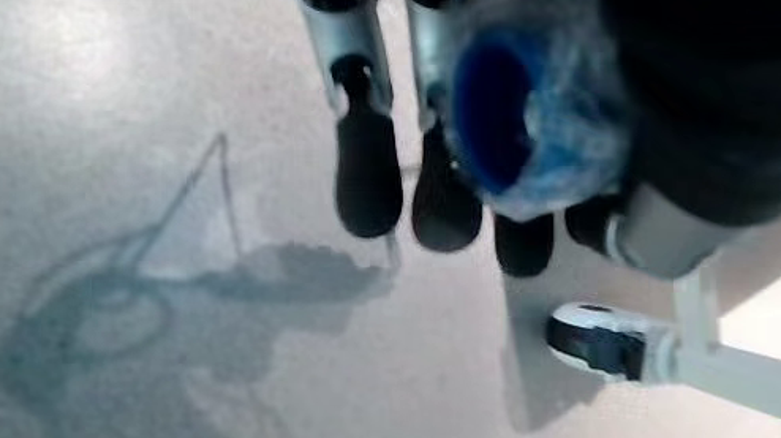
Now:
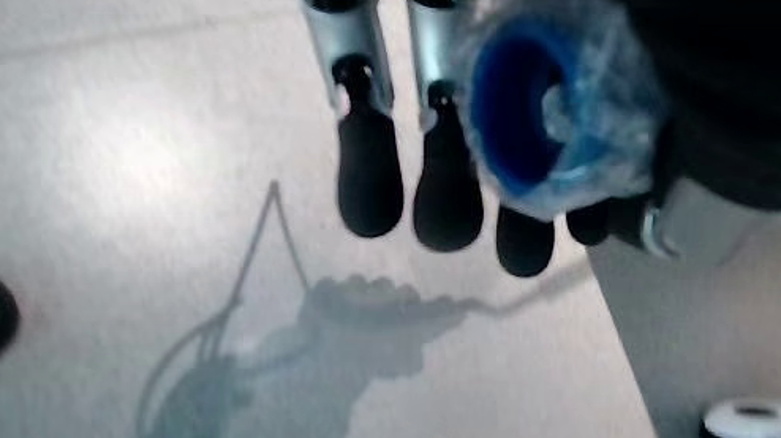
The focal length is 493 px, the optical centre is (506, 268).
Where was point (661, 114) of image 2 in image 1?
on the gripper
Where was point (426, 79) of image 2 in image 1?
on the gripper
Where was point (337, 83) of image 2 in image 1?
on the gripper
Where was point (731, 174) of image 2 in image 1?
on the gripper
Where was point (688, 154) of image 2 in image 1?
on the gripper
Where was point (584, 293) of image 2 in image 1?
hidden
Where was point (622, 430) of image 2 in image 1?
[477, 304]
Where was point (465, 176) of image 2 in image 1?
on the gripper
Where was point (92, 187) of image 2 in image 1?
out of view
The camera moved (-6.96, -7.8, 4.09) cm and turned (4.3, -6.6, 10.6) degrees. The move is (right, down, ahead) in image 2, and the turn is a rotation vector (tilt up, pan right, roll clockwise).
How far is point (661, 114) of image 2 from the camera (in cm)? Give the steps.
Same point in image 1: it moves with the camera, so can't triangulate
Depth ≈ 7.7 cm
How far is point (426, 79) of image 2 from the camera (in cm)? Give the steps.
Same point in image 1: it moves with the camera, so can't triangulate
Depth ≈ 12.5 cm
